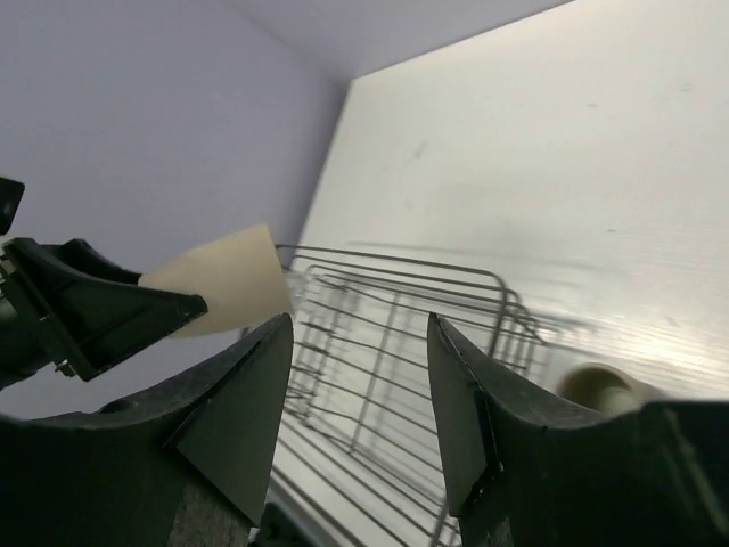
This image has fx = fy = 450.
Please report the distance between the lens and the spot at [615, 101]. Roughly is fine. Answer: roughly 44 centimetres
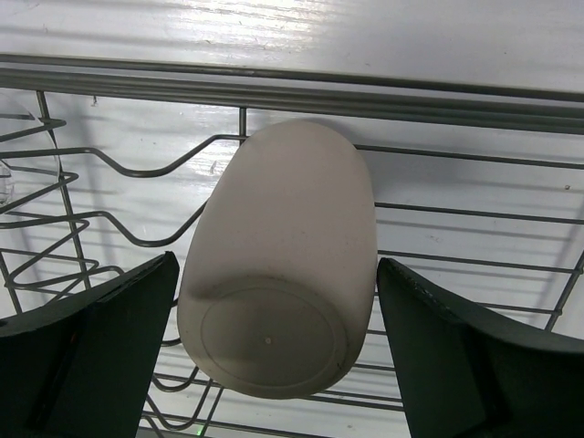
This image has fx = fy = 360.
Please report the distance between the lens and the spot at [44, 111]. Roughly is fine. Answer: roughly 21 centimetres
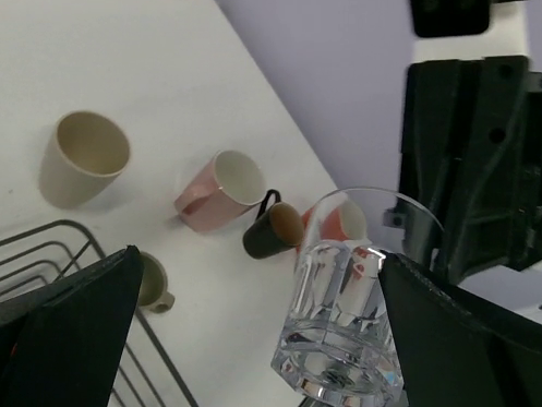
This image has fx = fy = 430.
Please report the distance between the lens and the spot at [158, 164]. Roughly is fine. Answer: roughly 61 centimetres
